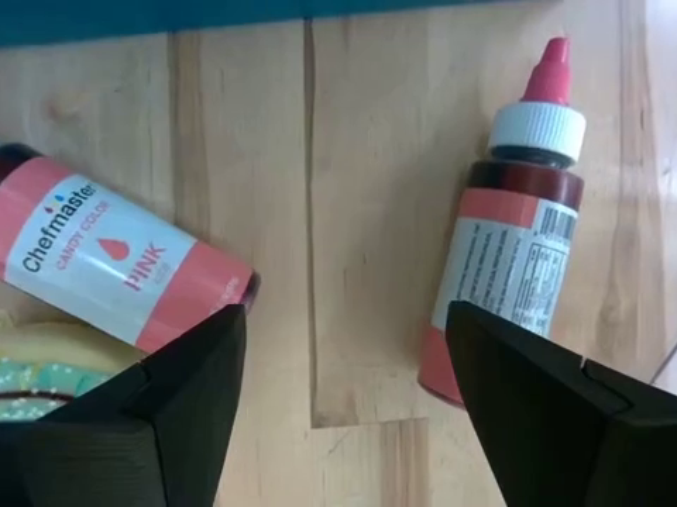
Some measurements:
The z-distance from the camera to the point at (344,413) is 16.0 centimetres.
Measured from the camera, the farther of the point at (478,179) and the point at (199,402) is the point at (478,179).
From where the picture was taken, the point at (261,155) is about 14.9 centimetres away.
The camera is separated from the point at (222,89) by 14.5 centimetres.
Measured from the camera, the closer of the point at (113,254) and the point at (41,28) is the point at (113,254).
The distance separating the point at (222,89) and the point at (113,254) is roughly 6.6 centimetres.
